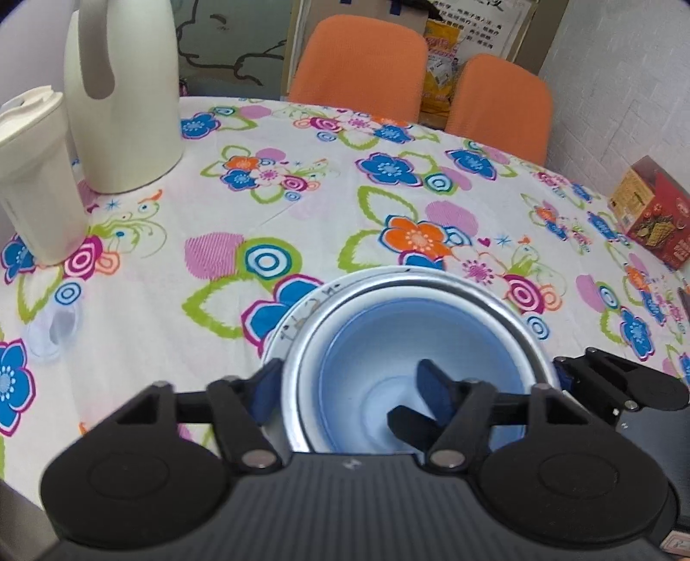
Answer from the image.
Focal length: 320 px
**Question:** Say which is nearer to the lens: the point at 454,60 or the point at 351,308.
**Answer:** the point at 351,308

**Question:** Say which is nearer to the lens: the point at 516,356 or the point at 388,222.
**Answer:** the point at 516,356

**Question:** Say which is nearer to the lens: the point at 156,74 or the point at 295,352.
**Answer:** the point at 295,352

**Question:** Estimate the real-world distance between the point at 388,222 and the point at 516,356.
**Answer:** Estimated: 19.6 cm.

